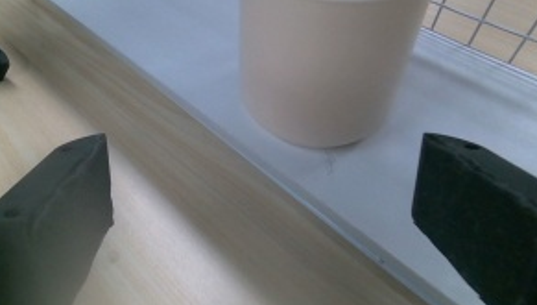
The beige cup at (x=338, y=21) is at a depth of 145 mm.
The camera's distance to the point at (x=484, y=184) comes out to 82 mm.
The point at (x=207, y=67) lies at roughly 249 mm from the camera.
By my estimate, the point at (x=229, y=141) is 225 mm from the camera.
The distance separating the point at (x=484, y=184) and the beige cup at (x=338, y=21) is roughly 84 mm.
